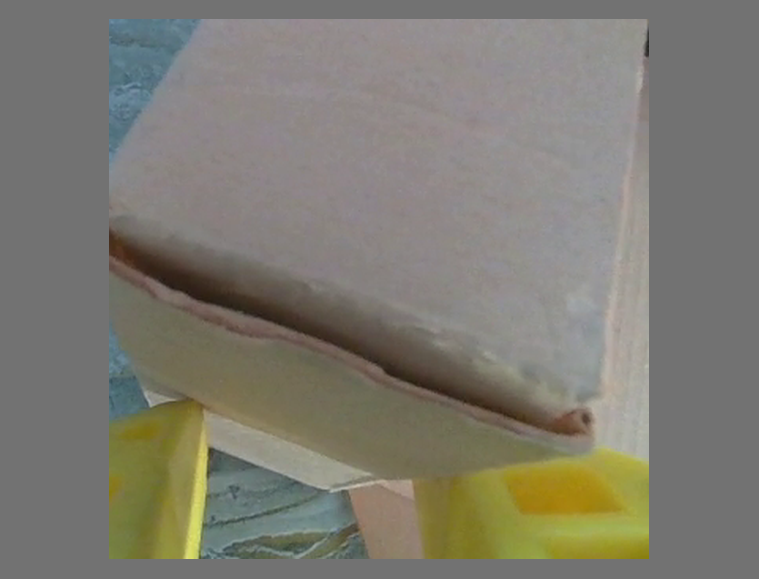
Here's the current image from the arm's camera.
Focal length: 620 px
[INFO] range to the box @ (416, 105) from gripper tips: 5.9cm
